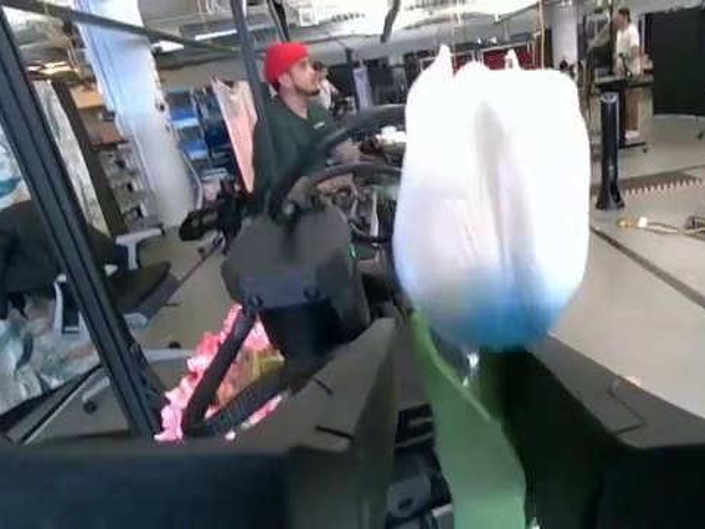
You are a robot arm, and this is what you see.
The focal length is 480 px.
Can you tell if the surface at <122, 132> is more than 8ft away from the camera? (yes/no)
Yes.
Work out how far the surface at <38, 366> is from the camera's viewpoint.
9.1ft.
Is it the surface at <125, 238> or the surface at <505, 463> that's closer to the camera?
The surface at <505, 463>.
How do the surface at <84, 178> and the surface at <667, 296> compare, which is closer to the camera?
The surface at <667, 296>.
